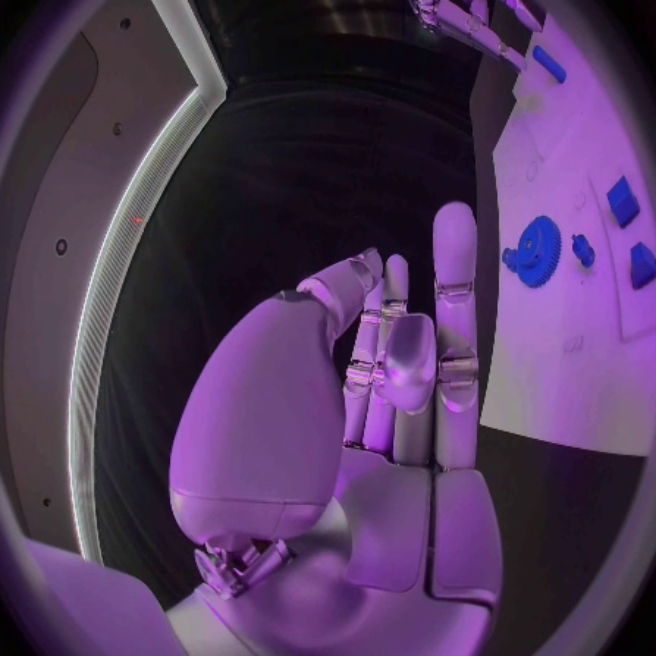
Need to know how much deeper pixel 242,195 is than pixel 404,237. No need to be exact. 0.16 m
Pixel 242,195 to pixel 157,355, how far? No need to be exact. 0.69 m
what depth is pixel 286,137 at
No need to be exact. 0.72 m
